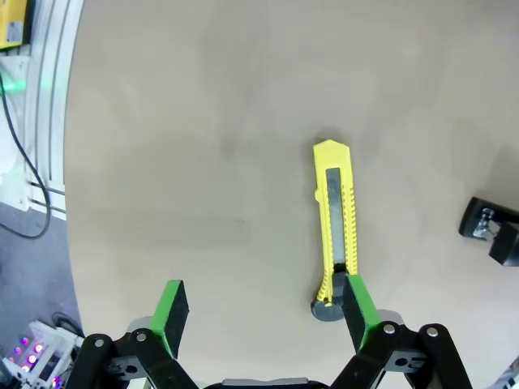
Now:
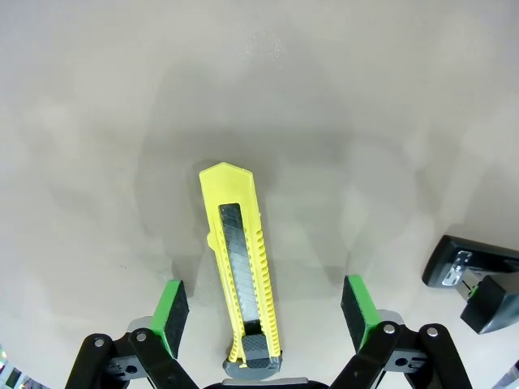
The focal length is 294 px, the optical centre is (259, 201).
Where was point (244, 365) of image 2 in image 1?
[329, 303]
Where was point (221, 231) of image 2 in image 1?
[326, 188]
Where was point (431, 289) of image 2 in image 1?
[465, 240]
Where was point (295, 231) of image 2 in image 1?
[373, 189]
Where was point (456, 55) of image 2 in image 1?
[476, 67]
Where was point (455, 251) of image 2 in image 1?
[481, 208]
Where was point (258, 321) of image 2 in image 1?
[344, 262]
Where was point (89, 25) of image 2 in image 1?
[225, 36]
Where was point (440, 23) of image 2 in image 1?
[465, 46]
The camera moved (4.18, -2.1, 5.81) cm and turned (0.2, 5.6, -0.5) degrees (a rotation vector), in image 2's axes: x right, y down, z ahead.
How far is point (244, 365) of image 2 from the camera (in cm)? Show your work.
Match in image 1: (329, 303)
Lens distortion: too large to triangulate
Depth ≈ 16.6 cm
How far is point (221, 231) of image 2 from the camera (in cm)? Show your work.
Match in image 1: (326, 188)
Lens distortion: small
Without the rotation = (326, 188) rotated by (-0.2, -5.6, 0.5) degrees = (296, 190)
Shift in x = 296 - 221 = 75 px
Pixels from centre = 296 - 259 = 37 px
Depth = (focal length * move right - pixels from centre * move ahead) / shift = (294 * 4.18 - 37 * 5.81) / 75 = (1228.92 - 214.97) / 75 = 1013.95 / 75 = 13.5 cm
